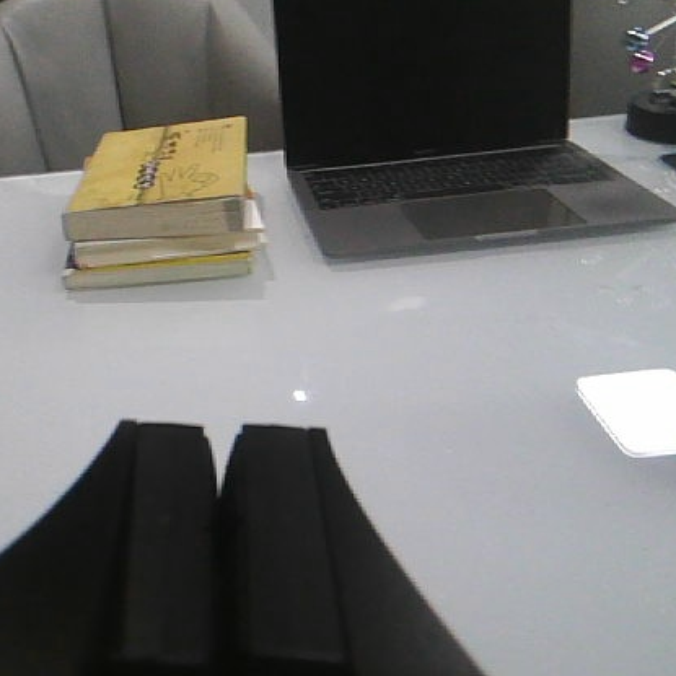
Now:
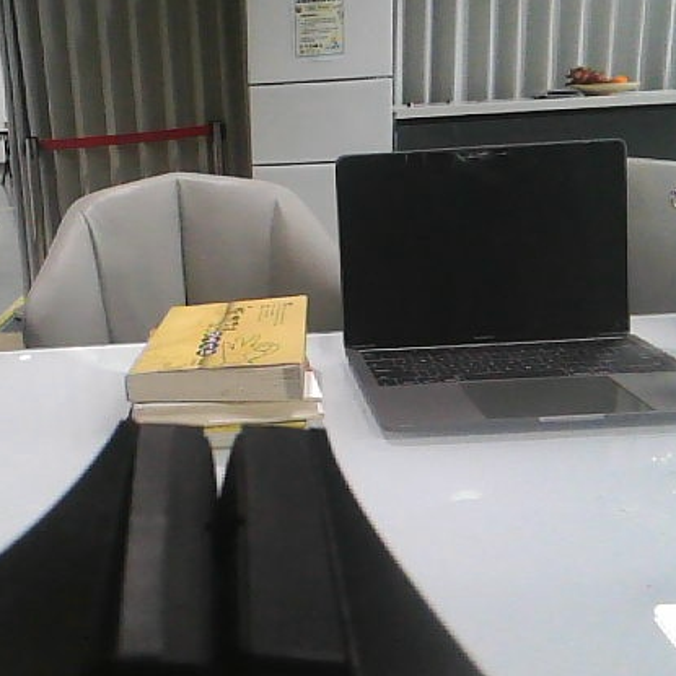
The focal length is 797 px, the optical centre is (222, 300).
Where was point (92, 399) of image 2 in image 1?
[30, 235]
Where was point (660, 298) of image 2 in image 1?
[600, 102]
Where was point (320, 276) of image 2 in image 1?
[258, 87]
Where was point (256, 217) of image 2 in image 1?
[189, 22]
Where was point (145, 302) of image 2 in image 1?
[78, 121]
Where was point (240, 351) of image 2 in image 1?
[178, 182]
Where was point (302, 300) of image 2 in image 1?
[240, 122]
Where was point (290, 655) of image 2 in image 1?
on the gripper
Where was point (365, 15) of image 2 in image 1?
out of view
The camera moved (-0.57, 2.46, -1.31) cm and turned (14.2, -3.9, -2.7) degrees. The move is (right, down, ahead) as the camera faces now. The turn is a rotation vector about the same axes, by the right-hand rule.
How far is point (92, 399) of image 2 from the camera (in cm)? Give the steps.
Same point in image 1: (30, 235)
Lens distortion: small
Corrected for the turn = (30, 235) rotated by (-14.2, 3.9, 2.7) degrees = (84, 426)
Disparity in y = 426 - 399 = 27 px
Pixels from centre = 426 - 300 = 126 px
Depth = (focal length × move down - pixels from centre × move ahead) / disparity = (797 × 2.46 - 126 × (-1.31)) / 27 = (1960.62 - (-165.06)) / 27 = 2125.68 / 27 = 78.7 cm
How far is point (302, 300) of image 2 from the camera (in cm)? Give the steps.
Same point in image 1: (240, 122)
Lens distortion: small
Corrected for the turn = (240, 122) rotated by (-14.2, 3.9, 2.7) degrees = (297, 324)
Disparity in y = 324 - 300 = 24 px
Pixels from centre = 324 - 300 = 24 px
Depth = (focal length × move down - pixels from centre × move ahead) / disparity = (797 × 2.46 - 24 × (-1.31)) / 24 = (1960.62 - (-31.44)) / 24 = 1992.06 / 24 = 83.0 cm
